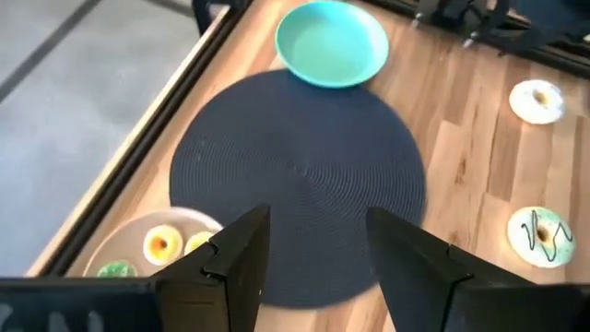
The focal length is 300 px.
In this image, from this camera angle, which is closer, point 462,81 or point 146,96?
point 462,81

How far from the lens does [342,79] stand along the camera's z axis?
518mm

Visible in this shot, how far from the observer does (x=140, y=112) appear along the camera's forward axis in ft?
4.715

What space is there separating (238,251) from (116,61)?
1834 millimetres

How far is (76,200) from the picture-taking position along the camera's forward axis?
4.115 ft

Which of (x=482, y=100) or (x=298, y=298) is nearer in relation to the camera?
(x=298, y=298)

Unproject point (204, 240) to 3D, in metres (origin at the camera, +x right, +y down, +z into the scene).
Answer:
(-0.120, 0.092, 0.384)

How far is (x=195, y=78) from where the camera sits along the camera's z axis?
50.8 centimetres

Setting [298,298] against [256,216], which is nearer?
[256,216]

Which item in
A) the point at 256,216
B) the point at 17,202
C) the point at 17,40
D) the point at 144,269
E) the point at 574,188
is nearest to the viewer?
the point at 256,216

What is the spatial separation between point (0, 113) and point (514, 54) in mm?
1980

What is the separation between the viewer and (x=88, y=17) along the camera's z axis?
64.57 inches

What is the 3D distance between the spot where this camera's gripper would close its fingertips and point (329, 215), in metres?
0.330

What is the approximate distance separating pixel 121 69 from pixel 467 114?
5.331 ft

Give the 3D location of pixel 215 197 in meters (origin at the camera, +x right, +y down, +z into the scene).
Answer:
(-0.119, 0.042, 0.434)

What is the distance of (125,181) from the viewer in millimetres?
429

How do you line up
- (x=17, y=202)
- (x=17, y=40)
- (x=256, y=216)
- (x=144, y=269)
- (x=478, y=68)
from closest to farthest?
(x=256, y=216), (x=144, y=269), (x=478, y=68), (x=17, y=202), (x=17, y=40)

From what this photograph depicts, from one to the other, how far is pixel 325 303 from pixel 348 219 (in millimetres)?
119

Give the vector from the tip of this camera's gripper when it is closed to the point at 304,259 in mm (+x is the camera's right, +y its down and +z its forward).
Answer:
(0, 105, 298)

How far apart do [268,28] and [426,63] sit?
304 millimetres

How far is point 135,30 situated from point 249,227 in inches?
76.41

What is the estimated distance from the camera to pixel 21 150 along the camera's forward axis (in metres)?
1.322

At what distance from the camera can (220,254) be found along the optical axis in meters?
0.069

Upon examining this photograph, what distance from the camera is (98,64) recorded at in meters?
1.527

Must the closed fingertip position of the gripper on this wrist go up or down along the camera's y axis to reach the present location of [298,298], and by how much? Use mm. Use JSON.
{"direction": "down", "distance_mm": 150}

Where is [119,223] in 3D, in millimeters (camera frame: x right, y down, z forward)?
(-246, 76, 410)

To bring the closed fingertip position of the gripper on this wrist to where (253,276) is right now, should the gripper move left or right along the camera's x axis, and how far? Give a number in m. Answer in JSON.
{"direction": "left", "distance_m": 0.022}
